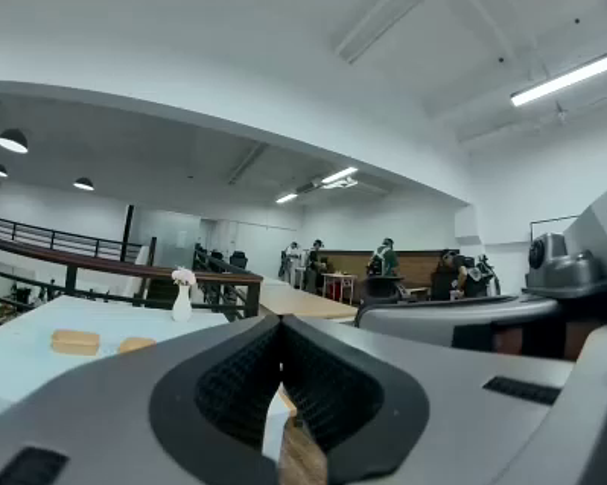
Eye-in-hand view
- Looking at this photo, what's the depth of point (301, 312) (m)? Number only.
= 1.809
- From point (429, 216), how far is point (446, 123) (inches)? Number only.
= 69.5
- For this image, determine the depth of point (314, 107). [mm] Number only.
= 1916
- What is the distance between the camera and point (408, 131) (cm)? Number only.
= 263.1
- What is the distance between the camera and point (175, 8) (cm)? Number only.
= 123.3
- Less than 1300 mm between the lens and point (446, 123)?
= No.
